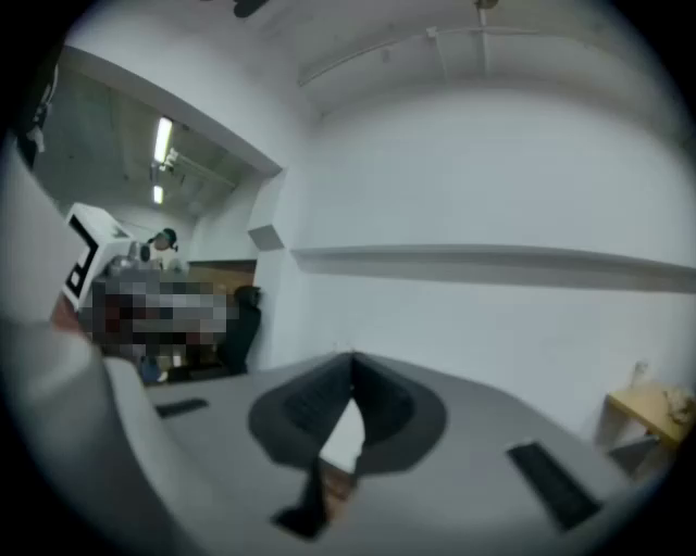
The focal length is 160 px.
Tell me how far into the scene the surface at x=224, y=200 sits, measured from the camera. (Unit: cm) -> 288.4
What's the spatial distance between the surface at x=449, y=231 and the surface at x=362, y=238, in cm? -> 43.1
what depth is the surface at x=409, y=237 at
(Unit: cm) -> 73.4
Camera-to-surface at x=449, y=231 range, in cm? -> 64.3
How far is the surface at x=278, y=293 from me, looking through this camera, in cm? -> 112.8
Is the gap between the camera and the surface at x=431, y=173 smaller than 100 centimetres? -> yes
Depth estimate for the surface at x=362, y=238, please. (Unit: cm) -> 86.5
the depth at the surface at x=393, y=201, in cm? -> 81.1
